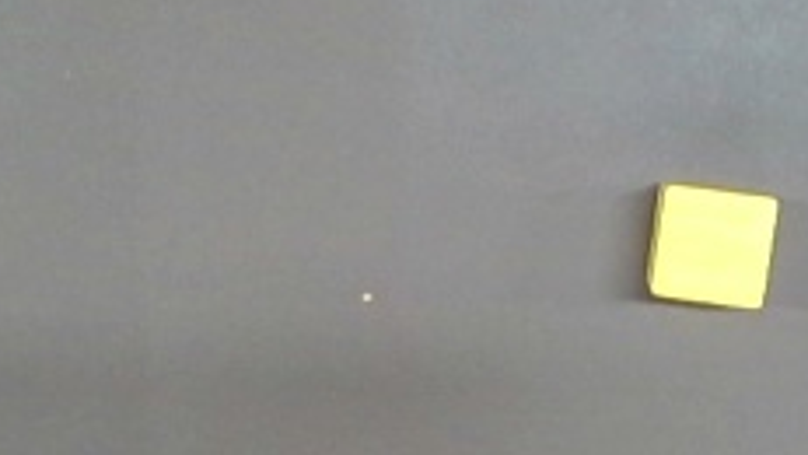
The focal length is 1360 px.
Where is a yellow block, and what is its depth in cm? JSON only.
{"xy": [711, 232], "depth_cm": 58.9}
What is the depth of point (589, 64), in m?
0.619
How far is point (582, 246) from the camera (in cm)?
63.5
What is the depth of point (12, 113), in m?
0.629
